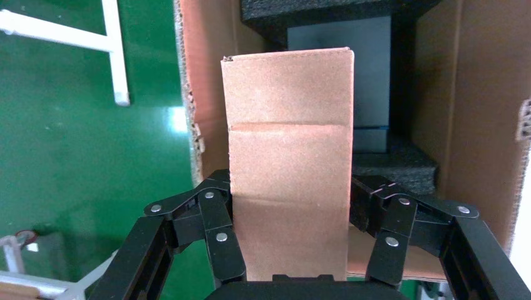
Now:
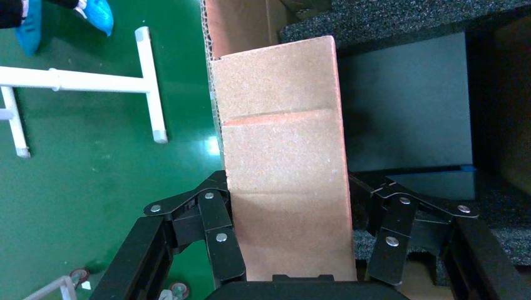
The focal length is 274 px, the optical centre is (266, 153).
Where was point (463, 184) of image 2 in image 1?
[378, 139]
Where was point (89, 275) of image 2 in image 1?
[37, 237]
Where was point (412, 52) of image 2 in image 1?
[349, 28]
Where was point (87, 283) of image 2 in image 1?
[34, 245]
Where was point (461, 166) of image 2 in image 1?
[380, 127]
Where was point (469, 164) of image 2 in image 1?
[386, 126]
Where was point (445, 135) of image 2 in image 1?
[369, 101]
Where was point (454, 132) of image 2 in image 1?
[376, 99]
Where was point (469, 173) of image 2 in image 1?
[383, 131]
